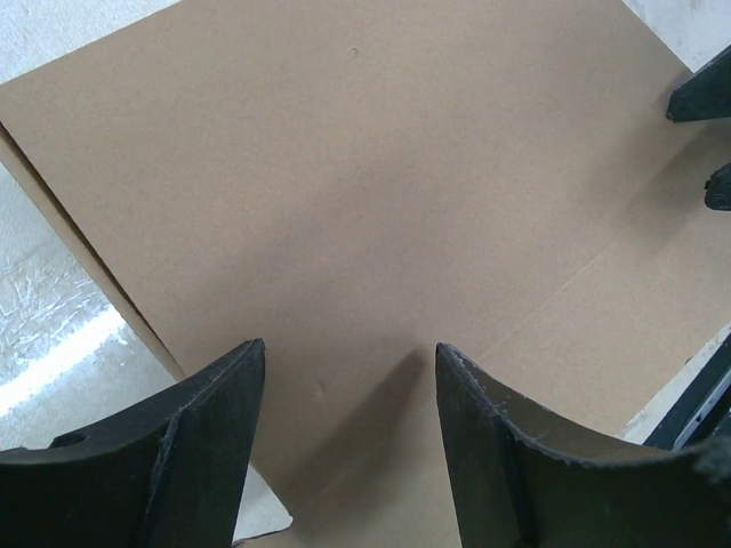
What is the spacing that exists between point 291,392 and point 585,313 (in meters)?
0.114

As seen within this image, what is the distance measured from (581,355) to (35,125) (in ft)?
0.720

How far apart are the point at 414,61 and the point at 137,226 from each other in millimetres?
126

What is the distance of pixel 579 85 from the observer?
0.192 m

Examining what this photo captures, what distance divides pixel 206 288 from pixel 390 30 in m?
0.130

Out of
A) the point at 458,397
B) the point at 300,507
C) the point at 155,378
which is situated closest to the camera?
the point at 458,397

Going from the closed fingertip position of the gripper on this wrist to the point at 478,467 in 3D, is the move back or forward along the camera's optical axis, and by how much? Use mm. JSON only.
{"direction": "back", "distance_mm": 57}

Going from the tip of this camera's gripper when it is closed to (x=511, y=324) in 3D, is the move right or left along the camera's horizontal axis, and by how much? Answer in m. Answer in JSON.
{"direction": "right", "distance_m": 0.060}

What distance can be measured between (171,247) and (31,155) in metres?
0.063

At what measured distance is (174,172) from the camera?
0.532 feet

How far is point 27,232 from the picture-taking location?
0.208 meters

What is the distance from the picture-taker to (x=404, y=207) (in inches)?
6.70

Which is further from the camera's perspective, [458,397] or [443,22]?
[443,22]

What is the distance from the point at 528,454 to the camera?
6.4 cm

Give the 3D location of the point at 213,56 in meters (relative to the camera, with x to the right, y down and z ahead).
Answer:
(-0.064, -0.089, 0.178)

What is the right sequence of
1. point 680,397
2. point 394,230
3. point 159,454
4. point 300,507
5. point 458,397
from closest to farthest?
point 159,454 < point 458,397 < point 300,507 < point 394,230 < point 680,397

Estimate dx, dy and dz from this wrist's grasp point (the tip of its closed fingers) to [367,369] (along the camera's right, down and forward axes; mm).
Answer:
(6, 8, 8)

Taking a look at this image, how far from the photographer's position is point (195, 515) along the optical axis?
0.089 m

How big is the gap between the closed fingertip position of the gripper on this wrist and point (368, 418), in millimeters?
25

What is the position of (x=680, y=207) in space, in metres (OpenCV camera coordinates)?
(0.130, -0.030, 0.187)

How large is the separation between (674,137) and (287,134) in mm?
167

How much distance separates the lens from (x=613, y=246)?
0.179 m

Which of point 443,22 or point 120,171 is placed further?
point 443,22

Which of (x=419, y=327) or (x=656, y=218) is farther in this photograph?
(x=656, y=218)

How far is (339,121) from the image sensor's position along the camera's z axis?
0.571 ft

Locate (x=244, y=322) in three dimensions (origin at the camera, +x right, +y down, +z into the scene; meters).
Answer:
(-0.044, 0.015, 0.154)

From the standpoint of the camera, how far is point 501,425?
0.080 meters
